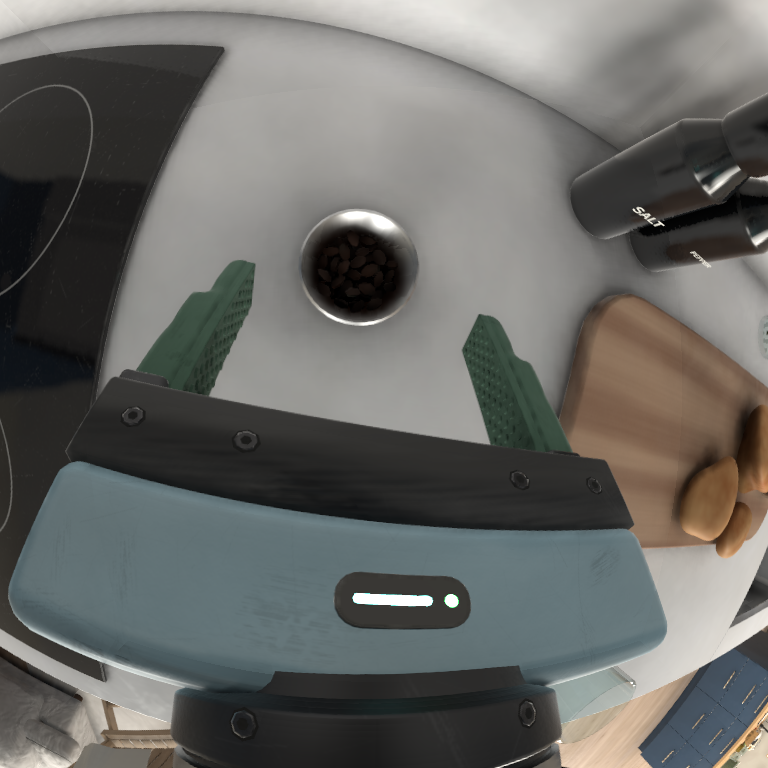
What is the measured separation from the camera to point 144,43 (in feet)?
0.542

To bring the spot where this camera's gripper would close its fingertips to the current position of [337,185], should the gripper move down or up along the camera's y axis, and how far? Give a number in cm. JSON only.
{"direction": "up", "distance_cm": 8.9}

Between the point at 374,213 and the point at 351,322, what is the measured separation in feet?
0.188

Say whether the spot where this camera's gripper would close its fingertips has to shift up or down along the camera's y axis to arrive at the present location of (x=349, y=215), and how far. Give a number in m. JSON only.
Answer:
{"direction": "up", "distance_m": 0.054}

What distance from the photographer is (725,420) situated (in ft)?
0.893

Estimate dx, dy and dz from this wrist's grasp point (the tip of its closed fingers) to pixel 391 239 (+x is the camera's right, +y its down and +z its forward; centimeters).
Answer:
(1.1, -4.5, 4.0)

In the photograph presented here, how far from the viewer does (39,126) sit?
15.1 centimetres

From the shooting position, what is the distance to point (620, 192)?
0.187m

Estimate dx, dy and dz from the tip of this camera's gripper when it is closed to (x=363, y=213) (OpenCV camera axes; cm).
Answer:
(-0.3, -5.5, 2.8)

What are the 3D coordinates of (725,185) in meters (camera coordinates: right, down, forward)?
(0.182, -0.106, 0.123)

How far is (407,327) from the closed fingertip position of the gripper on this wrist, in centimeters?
7.6

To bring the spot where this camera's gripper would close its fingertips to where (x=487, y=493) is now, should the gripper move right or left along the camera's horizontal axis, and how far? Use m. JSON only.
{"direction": "right", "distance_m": 0.026}

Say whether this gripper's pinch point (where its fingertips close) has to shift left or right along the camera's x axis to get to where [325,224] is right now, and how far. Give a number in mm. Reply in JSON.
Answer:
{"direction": "left", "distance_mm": 22}

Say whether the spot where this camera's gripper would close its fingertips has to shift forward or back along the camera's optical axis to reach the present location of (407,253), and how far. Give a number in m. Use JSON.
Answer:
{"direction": "forward", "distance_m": 0.038}

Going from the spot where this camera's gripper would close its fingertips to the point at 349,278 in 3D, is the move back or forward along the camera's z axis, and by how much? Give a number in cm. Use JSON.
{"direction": "forward", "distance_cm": 5.7}

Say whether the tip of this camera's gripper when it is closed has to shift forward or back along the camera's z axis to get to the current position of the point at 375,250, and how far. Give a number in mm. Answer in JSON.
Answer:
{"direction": "forward", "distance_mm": 44}

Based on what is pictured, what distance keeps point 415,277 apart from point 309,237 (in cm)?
5.6

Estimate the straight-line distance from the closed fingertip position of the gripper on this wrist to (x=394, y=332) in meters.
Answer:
0.073

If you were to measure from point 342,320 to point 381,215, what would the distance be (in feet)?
0.189

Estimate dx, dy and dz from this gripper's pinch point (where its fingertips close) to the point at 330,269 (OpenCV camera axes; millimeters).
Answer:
(-22, -32, 52)
